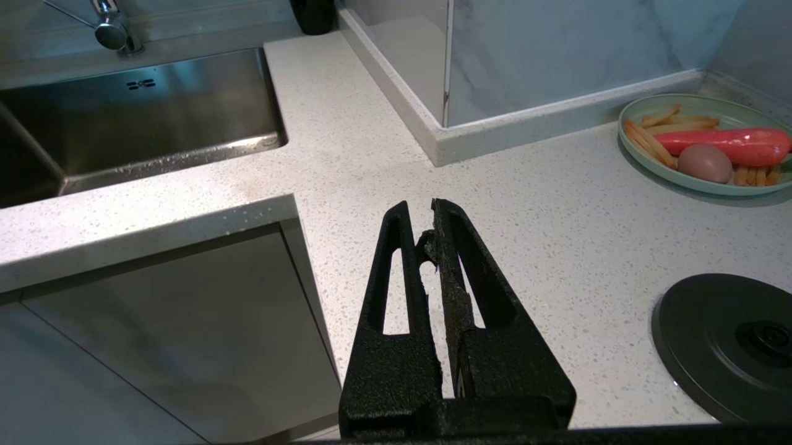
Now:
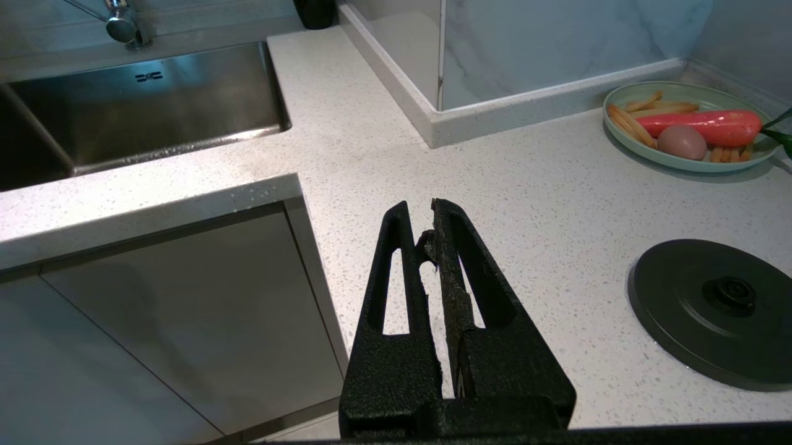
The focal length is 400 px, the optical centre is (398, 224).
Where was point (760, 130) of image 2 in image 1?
[788, 150]
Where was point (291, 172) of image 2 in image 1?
[287, 192]
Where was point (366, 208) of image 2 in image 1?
[367, 234]
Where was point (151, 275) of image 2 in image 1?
[140, 298]
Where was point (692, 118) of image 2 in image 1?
[715, 136]
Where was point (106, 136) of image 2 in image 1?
[98, 145]
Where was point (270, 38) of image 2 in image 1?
[266, 44]
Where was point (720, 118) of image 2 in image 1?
[746, 137]
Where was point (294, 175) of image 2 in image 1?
[290, 196]
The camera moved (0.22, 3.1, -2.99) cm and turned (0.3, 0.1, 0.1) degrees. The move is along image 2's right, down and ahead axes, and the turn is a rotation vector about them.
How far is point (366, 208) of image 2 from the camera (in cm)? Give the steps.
Same point in image 1: (367, 234)
Lens distortion: small
With the camera's turn undone = (367, 234) rotated by (-0.3, -0.1, -0.1) degrees = (366, 236)
Parallax in y = 236 - 208 = 28 px
Pixels from centre = 236 - 224 = 12 px
Depth = (focal length * move down - pixels from centre * move ahead) / parallax = (400 * 3.1 - 12 * (-2.99)) / 28 = (1240 - (-35.88)) / 28 = 1275.88 / 28 = 45.6 cm
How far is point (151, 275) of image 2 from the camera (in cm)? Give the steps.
Same point in image 1: (140, 298)
Lens distortion: small
With the camera's turn undone = (140, 298) rotated by (-0.3, -0.1, -0.1) degrees = (139, 301)
Parallax in y = 301 - 275 = 26 px
Pixels from centre = 301 - 224 = 77 px
Depth = (focal length * move down - pixels from centre * move ahead) / parallax = (400 * 3.1 - 77 * (-2.99)) / 26 = (1240 - (-230.23)) / 26 = 1470.23 / 26 = 56.5 cm
